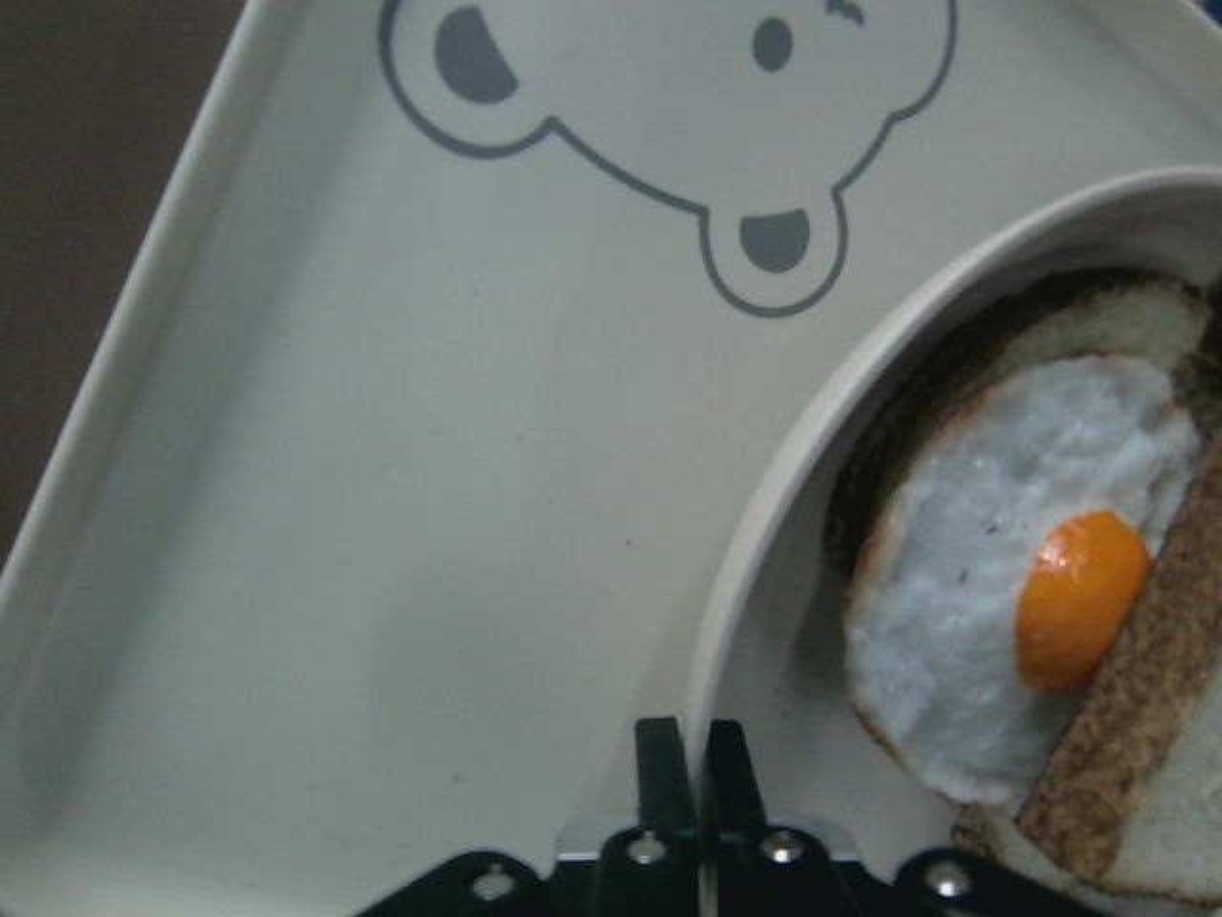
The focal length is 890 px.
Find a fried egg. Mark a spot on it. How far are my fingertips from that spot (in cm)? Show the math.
Where the fingertips would meet: at (684, 779), depth ≈ 16.0 cm
Fried egg: at (1003, 564), depth ≈ 15.2 cm
Forward = object depth - fingertip depth = 15.2 - 16.0 = -0.8 cm
Right of the fingertips ≈ 5.4 cm
Down from the fingertips ≈ -4.0 cm
Straight-line distance = sqrt(forward^2 + right^2 + down^2) = sqrt((-0.8)^2 + 5.4^2 + (-4.0)^2) = 6.8 cm
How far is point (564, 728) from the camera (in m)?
0.185
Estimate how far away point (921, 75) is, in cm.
19.2
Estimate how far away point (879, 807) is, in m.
0.195
